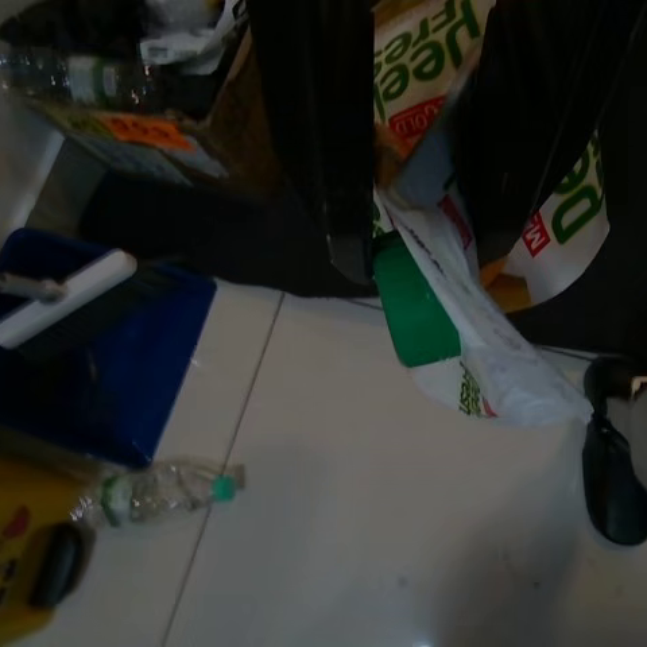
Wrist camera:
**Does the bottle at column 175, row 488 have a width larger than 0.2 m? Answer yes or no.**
no

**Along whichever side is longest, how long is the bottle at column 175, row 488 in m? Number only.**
0.214

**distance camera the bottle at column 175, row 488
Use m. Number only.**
0.641

